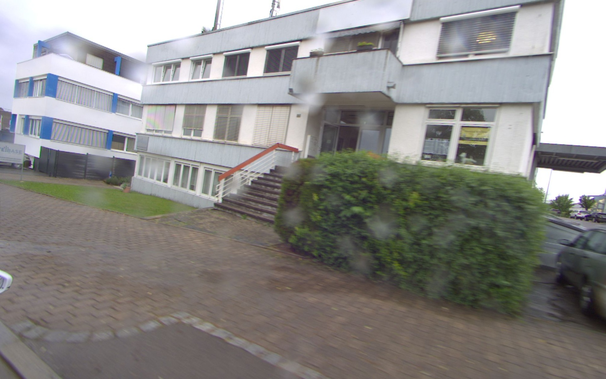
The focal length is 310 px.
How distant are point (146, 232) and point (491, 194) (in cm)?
684

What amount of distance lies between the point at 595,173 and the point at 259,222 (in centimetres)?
2161

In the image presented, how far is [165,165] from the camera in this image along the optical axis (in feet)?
67.0

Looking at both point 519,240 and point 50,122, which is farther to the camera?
point 50,122

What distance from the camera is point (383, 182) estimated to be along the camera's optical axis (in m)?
5.49

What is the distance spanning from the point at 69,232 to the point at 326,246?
5.23 m

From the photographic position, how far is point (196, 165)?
18.2 m

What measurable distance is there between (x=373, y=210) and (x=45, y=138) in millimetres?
28613

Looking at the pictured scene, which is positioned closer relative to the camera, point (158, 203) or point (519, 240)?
point (519, 240)

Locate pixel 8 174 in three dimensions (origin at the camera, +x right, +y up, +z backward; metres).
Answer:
(-19.04, 1.43, -20.02)

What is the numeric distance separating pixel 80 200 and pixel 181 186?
267 inches

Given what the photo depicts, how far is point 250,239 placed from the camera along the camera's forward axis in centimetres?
734

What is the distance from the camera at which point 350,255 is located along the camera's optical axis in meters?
5.75

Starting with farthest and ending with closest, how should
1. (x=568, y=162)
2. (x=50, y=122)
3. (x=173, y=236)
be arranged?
(x=50, y=122)
(x=568, y=162)
(x=173, y=236)

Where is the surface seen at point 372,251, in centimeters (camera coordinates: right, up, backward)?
(124, -93, -563)

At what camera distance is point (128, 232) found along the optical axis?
22.5ft

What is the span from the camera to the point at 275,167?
12.4 metres

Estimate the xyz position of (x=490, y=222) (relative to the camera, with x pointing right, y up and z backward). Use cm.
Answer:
(278, -36, -465)

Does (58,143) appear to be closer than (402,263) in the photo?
No

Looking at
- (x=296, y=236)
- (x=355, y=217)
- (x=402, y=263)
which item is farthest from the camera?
(x=296, y=236)

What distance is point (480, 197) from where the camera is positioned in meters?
4.76

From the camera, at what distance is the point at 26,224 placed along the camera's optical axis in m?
6.78

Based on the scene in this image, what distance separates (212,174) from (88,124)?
1693 centimetres
